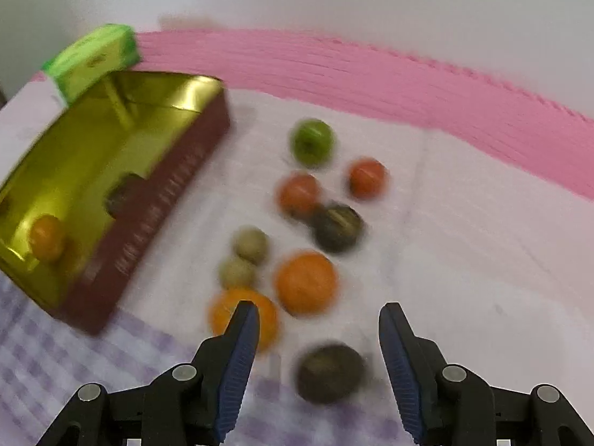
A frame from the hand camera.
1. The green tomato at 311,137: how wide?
0.034 meters
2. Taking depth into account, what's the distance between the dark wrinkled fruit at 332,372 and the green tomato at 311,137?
0.170 meters
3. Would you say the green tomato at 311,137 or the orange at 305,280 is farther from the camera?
The green tomato
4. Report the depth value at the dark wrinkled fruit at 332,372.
0.161 meters
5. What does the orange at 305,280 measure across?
0.037 meters
